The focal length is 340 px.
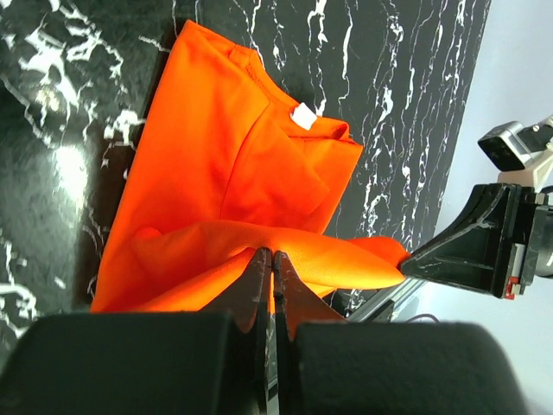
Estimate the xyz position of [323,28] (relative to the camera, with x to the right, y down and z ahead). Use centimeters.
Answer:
(4.1, -16.5, 30.2)

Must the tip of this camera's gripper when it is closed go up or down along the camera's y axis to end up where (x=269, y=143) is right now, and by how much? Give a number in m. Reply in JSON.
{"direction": "up", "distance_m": 0.073}

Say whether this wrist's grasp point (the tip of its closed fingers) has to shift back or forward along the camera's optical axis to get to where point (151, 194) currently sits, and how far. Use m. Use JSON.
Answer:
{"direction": "forward", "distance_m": 0.086}

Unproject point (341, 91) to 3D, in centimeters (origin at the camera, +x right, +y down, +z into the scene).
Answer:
(6.6, -12.4, 34.9)

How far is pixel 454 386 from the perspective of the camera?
3.0cm

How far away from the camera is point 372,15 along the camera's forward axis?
1.110ft

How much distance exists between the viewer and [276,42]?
27.3cm

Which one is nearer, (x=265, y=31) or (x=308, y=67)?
(x=265, y=31)

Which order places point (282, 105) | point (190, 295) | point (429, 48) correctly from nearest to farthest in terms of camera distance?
point (190, 295) < point (282, 105) < point (429, 48)

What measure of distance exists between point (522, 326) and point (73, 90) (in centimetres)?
86.1

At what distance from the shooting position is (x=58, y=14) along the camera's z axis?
17.5cm

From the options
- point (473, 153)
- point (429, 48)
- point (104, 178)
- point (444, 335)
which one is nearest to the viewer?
point (444, 335)

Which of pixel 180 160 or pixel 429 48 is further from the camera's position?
pixel 429 48

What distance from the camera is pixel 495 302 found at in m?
0.732

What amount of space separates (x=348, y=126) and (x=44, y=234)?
0.283 meters

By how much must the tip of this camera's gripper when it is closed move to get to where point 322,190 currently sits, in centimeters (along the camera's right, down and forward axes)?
(4.1, -3.7, 14.8)

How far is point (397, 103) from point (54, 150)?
0.382m

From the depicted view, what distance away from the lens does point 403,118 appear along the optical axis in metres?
0.456

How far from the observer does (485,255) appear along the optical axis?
1.015ft

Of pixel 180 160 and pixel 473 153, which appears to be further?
pixel 473 153

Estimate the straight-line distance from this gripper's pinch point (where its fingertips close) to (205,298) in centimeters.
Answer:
5.0

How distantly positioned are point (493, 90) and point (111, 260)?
0.658m

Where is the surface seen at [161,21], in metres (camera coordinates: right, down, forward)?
(-0.073, -0.119, 0.210)

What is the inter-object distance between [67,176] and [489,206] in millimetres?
333

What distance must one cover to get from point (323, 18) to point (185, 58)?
146 millimetres

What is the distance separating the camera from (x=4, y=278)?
20.4 cm

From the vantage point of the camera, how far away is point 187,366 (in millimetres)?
31
